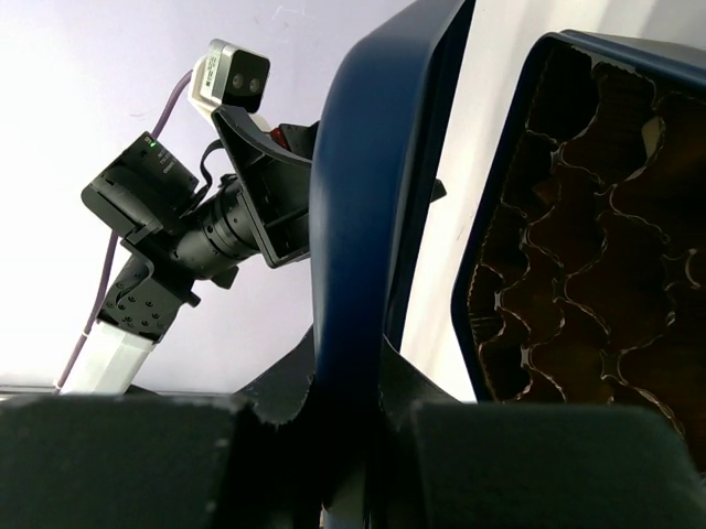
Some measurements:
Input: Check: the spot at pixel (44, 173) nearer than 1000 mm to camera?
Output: Yes.
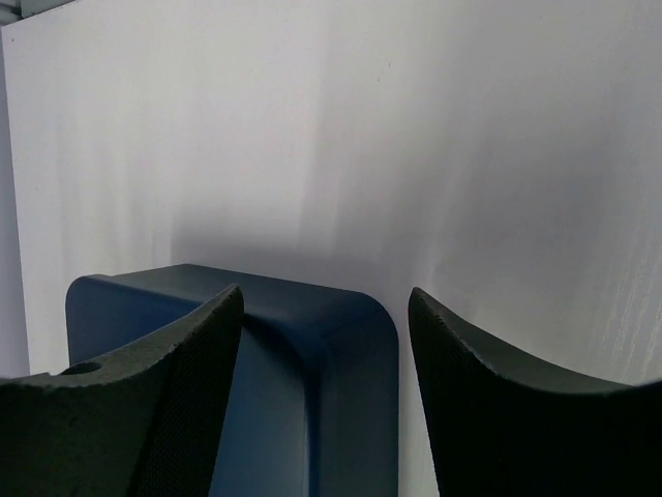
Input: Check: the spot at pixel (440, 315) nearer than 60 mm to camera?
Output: No.
